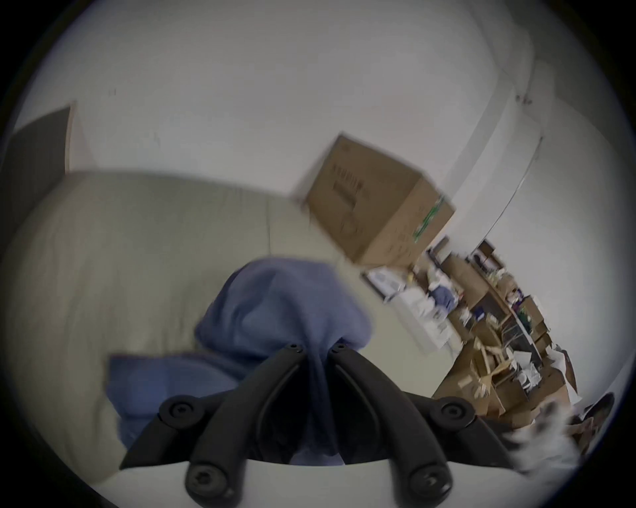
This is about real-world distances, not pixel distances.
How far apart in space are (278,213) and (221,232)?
1.123 feet

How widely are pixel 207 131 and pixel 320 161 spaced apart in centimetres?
64.8

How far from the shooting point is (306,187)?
1121 mm

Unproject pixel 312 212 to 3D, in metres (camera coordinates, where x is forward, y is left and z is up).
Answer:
(1.040, 0.032, 0.237)

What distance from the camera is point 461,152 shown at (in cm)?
143.1

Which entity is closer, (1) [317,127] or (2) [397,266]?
(1) [317,127]

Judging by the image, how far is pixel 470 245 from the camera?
2210mm

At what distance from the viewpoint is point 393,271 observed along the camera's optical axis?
0.96 metres

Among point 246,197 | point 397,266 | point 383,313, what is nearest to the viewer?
point 383,313

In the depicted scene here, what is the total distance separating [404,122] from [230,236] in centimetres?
131.1

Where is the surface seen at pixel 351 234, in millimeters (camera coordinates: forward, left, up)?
(811, -144, 88)

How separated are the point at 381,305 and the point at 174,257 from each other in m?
0.68

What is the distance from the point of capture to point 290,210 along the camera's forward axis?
0.91 m

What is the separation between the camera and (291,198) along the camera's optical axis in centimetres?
106.4

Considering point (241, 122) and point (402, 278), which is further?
point (402, 278)

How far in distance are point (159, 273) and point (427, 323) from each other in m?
0.84

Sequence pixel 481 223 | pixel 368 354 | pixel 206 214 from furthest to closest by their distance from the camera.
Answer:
pixel 481 223
pixel 206 214
pixel 368 354

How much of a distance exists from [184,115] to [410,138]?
56.05 inches

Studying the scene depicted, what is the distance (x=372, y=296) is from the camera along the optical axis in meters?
0.68

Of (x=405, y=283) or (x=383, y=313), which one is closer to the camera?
(x=383, y=313)

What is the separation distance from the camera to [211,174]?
79.6cm

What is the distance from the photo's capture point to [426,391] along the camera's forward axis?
16.38 inches

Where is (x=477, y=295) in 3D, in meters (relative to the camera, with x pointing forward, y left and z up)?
(1.176, -1.323, -0.339)
